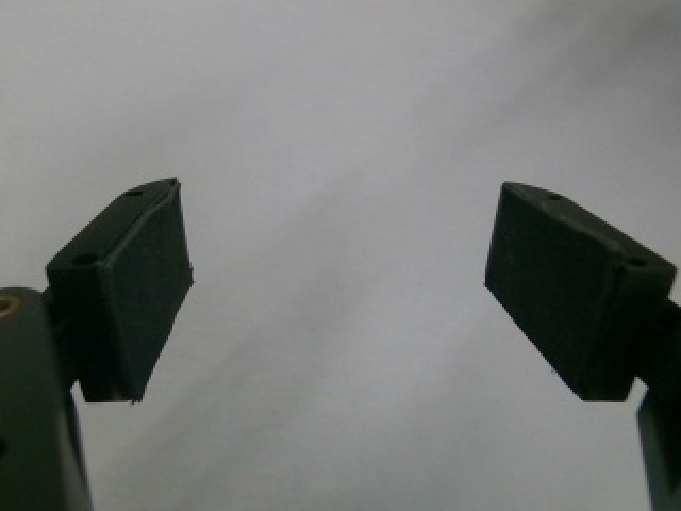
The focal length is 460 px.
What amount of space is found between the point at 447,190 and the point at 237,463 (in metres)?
0.132

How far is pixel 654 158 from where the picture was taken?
224 millimetres

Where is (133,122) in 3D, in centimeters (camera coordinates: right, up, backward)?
(-8.5, 5.5, -18.4)

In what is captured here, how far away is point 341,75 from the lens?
21.1cm

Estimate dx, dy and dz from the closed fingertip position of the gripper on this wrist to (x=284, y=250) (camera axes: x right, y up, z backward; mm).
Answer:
(-20, -3, -66)

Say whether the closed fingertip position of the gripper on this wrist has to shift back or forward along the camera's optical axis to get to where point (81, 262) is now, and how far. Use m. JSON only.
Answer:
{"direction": "back", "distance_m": 0.032}

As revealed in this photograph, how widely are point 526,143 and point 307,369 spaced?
5.60 inches

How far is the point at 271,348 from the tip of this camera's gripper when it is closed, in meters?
0.066

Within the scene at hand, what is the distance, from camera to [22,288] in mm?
77

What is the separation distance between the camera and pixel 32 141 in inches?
6.83

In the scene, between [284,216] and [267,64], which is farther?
[267,64]

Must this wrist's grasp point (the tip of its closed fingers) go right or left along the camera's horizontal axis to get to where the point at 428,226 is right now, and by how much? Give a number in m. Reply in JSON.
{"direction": "right", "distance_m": 0.037}

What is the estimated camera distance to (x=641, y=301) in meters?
0.079

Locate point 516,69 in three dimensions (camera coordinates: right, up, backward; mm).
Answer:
(86, 91, -231)

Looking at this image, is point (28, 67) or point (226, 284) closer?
point (226, 284)

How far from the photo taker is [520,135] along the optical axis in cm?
21.5

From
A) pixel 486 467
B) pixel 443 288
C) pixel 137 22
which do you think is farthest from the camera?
pixel 137 22

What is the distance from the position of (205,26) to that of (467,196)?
0.142 meters

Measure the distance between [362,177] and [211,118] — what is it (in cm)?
6.8

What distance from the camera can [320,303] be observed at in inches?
6.60

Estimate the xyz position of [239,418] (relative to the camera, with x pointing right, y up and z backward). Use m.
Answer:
(-0.033, -0.053, -0.148)

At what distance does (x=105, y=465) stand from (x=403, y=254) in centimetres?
12.4

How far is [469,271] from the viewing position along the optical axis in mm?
183

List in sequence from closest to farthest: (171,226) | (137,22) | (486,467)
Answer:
(171,226) → (486,467) → (137,22)

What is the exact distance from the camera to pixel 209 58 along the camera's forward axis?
0.667 ft

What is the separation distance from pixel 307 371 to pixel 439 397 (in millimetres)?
47

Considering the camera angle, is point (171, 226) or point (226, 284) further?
point (226, 284)
